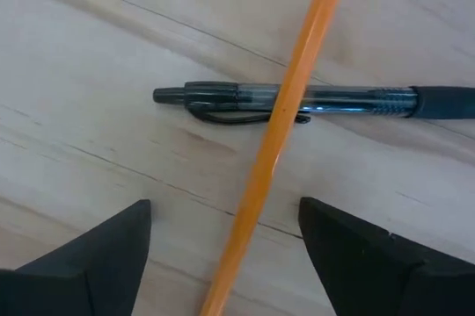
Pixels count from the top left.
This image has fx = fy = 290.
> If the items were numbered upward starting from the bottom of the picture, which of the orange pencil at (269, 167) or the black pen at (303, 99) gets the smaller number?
the orange pencil
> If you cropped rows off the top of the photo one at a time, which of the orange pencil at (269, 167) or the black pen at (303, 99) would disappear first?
the black pen
